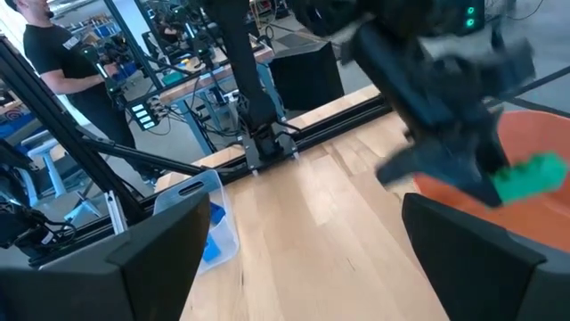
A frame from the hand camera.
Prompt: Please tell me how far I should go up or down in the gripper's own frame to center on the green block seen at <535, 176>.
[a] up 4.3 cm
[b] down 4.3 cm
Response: b

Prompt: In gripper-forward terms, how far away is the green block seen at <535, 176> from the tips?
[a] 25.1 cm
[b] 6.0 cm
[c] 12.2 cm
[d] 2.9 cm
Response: c

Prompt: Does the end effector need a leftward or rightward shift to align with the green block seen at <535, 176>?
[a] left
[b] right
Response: b

